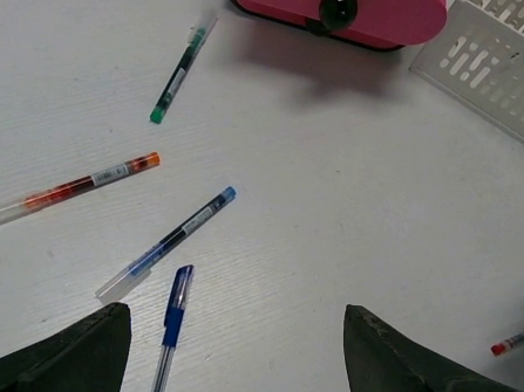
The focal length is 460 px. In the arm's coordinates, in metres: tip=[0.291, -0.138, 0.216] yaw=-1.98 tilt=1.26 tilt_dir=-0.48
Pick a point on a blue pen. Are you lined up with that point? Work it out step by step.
Blue pen: pixel (162, 364)
Spot straight below the gripper: (189, 384)
Offset right in the image ≈ -0.020 m
Offset up in the image ≈ 0.013 m
Image right, in the arm's axes = (cos(yaw), sin(yaw)) = (cos(-1.98), sin(-1.98)) = (-0.398, -0.917)
Image up, in the arm's axes = (-sin(yaw), cos(yaw)) = (0.917, -0.398)
Move = offset right · image right + offset up · image up = -0.020 · (-0.398, -0.917) + 0.013 · (0.917, -0.398) = (0.020, 0.013) m
Goal = tip + move = (0.291, -0.138) + (0.020, 0.013) = (0.311, -0.125) m
Distance to move = √(0.020² + 0.013²) = 0.024 m
Lined up (within 0.02 m)? 0.024 ≥ 0.02, so no
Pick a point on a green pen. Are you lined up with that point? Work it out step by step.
Green pen: pixel (182, 68)
Spot straight below the gripper: (189, 384)
Offset right in the image ≈ -0.021 m
Offset up in the image ≈ 0.281 m
Image right, in the arm's axes = (cos(yaw), sin(yaw)) = (cos(-1.98), sin(-1.98)) = (-0.398, -0.917)
Image up, in the arm's axes = (-sin(yaw), cos(yaw)) = (0.917, -0.398)
Move = offset right · image right + offset up · image up = -0.021 · (-0.398, -0.917) + 0.281 · (0.917, -0.398) = (0.266, -0.093) m
Goal = tip + move = (0.291, -0.138) + (0.266, -0.093) = (0.557, -0.231) m
Distance to move = √(0.266² + (-0.093)²) = 0.282 m
Lined up (within 0.02 m)? 0.282 ≥ 0.02, so no
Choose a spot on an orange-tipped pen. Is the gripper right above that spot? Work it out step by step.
Orange-tipped pen: pixel (73, 190)
Spot straight below the gripper: (189, 384)
Offset right in the image ≈ -0.101 m
Offset up in the image ≈ 0.149 m
Image right, in the arm's axes = (cos(yaw), sin(yaw)) = (cos(-1.98), sin(-1.98)) = (-0.398, -0.917)
Image up, in the arm's axes = (-sin(yaw), cos(yaw)) = (0.917, -0.398)
Move = offset right · image right + offset up · image up = -0.101 · (-0.398, -0.917) + 0.149 · (0.917, -0.398) = (0.177, 0.033) m
Goal = tip + move = (0.291, -0.138) + (0.177, 0.033) = (0.468, -0.105) m
Distance to move = √(0.177² + 0.033²) = 0.180 m
Lined up (within 0.02 m)? 0.180 ≥ 0.02, so no
